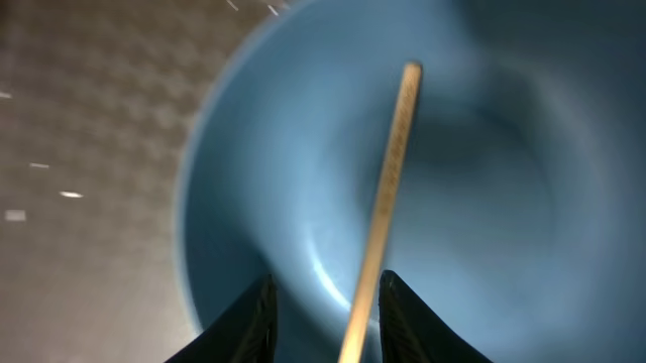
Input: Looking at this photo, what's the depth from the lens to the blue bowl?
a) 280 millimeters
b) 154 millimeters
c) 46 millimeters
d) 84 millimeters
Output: b
